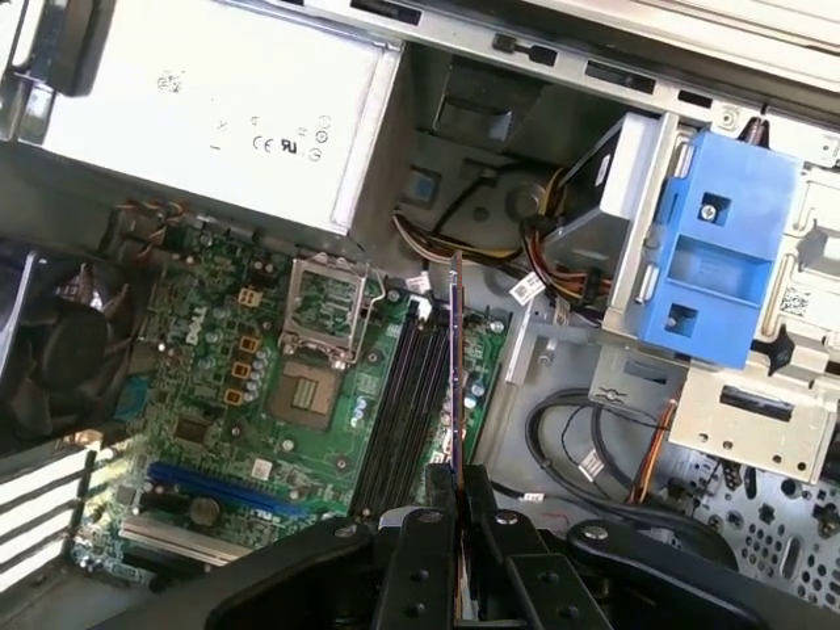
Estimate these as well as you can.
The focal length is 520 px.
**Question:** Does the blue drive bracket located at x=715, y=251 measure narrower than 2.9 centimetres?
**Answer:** No

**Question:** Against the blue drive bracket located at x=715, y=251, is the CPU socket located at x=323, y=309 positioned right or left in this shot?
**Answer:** Left

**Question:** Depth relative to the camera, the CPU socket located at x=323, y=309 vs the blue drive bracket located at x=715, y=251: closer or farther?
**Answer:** Farther

